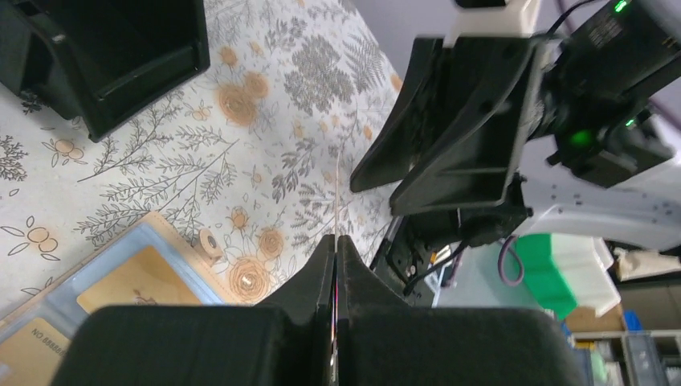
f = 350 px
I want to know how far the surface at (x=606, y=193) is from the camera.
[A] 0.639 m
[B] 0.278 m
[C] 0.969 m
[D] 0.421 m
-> D
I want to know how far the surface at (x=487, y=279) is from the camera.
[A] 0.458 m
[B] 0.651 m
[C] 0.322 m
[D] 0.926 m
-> B
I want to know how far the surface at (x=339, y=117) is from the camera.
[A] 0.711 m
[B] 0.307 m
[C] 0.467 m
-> C
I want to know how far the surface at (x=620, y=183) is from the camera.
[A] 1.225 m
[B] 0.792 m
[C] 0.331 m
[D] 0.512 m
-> C
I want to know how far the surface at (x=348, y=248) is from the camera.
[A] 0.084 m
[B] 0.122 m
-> B
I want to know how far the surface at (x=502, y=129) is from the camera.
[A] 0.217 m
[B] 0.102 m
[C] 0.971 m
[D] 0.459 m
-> A
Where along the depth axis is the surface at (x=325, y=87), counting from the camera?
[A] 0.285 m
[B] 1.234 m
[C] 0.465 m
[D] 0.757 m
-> C
